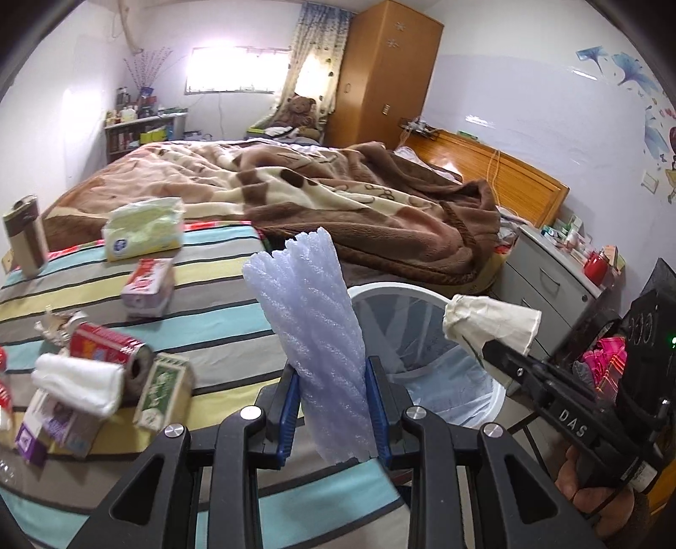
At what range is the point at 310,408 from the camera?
10.4cm

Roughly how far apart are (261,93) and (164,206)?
97.30 inches

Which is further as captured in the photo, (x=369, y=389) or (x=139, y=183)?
(x=139, y=183)

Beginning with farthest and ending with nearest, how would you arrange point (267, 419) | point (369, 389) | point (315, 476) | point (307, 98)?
point (307, 98)
point (315, 476)
point (369, 389)
point (267, 419)

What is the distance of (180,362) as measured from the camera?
18.5 centimetres

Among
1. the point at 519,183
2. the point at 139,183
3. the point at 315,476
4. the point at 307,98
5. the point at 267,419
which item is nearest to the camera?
the point at 267,419

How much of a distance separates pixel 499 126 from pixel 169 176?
5.927 feet

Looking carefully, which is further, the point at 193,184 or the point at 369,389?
the point at 193,184

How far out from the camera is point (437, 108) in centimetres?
157.5

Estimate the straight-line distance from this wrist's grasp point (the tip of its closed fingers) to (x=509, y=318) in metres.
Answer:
0.141

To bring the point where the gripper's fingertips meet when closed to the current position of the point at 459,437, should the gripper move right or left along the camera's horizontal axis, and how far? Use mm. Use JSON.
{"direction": "right", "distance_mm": 39}

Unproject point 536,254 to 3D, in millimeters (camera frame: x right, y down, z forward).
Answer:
(715, -148, 715)

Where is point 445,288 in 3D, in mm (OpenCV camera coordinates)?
(327, -24, 724)

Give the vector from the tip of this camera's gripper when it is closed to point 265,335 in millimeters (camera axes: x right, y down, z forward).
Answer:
(-73, 7, 135)

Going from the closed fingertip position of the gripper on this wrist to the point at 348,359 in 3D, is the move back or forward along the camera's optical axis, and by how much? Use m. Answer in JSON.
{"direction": "back", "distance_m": 0.026}

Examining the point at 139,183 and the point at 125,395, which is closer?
the point at 125,395

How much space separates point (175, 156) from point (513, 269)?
1.540 m

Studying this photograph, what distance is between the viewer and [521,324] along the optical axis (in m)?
0.160

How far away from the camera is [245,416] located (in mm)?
75

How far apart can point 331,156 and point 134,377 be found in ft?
3.470

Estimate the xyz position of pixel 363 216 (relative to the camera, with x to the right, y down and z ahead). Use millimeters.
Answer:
(79, -228, 717)

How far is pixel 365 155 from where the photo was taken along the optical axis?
106.0 cm

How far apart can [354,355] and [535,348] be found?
0.988 meters

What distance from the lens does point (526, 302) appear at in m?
0.776

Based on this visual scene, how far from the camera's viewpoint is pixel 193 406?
187mm

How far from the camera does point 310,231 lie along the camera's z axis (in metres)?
0.545

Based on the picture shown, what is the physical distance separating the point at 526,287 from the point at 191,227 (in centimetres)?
103.6
